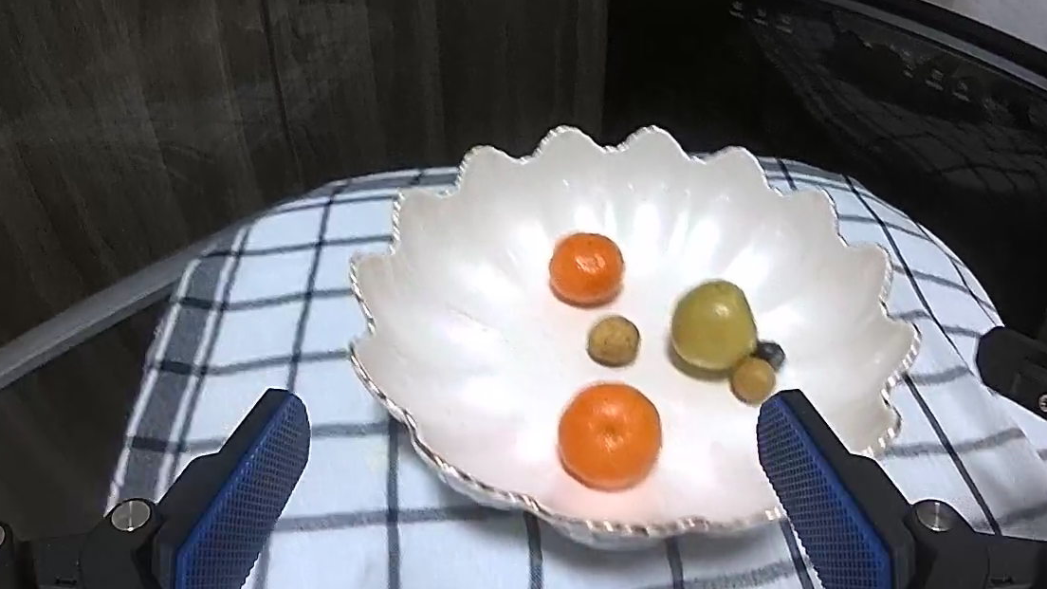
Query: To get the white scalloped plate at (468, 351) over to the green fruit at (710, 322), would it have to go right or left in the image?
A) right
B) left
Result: A
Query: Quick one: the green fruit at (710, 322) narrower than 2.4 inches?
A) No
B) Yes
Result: B
